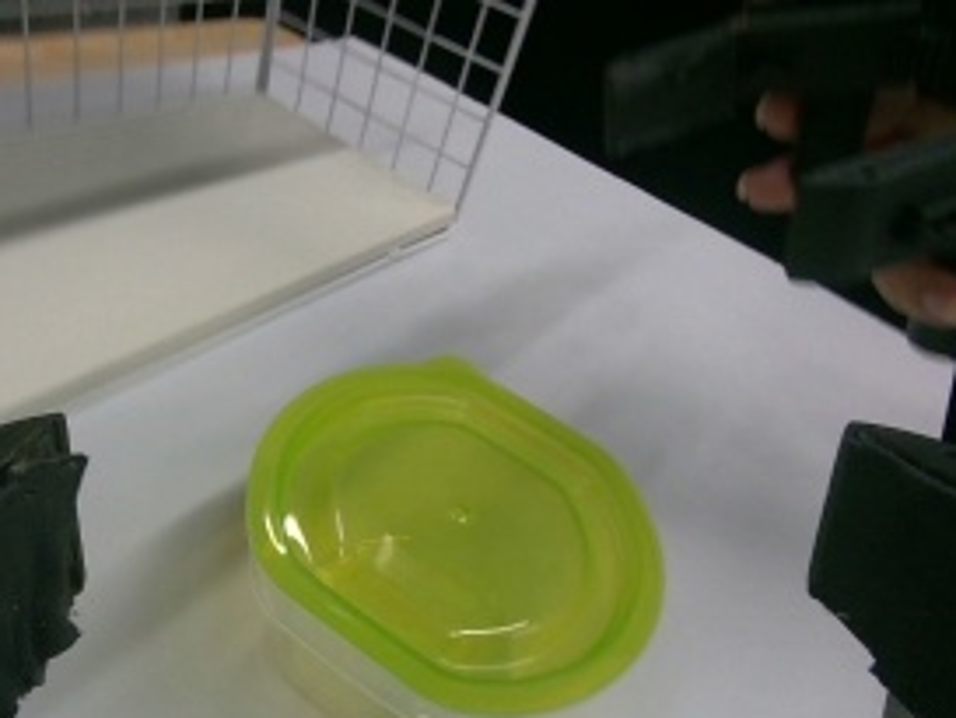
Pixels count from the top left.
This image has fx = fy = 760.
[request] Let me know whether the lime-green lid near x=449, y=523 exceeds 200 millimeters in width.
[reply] no
